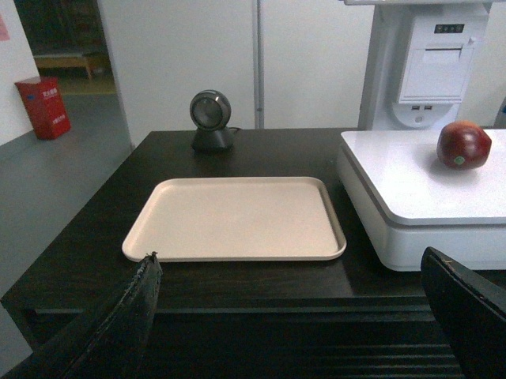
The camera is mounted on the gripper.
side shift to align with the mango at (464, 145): right by 25.3cm
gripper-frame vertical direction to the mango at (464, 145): down
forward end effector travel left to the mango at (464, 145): 30.3cm
